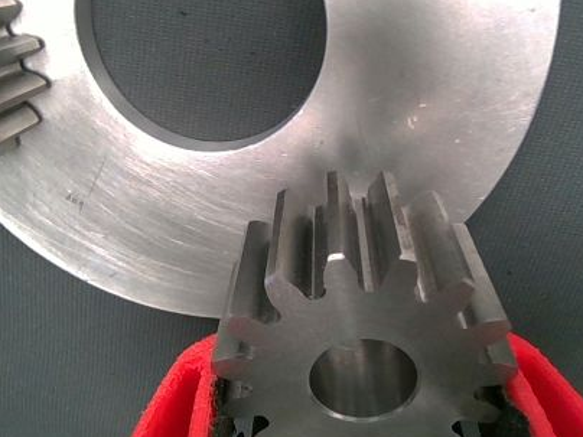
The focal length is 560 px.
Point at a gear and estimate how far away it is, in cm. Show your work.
Position in the image: (364, 328)
Endpoints: (230, 383), (485, 271)
Span in pixels = sqrt((485 - 230)**2 + (383 - 271)**2) = 279 px
Physical span ~ 4.0 cm
Distance from the camera = focal length * physical span / span in pixels = 560 * 4.0 / 279 = 8.0 cm
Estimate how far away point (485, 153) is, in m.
0.116
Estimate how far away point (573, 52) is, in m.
0.112
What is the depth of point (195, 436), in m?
0.068
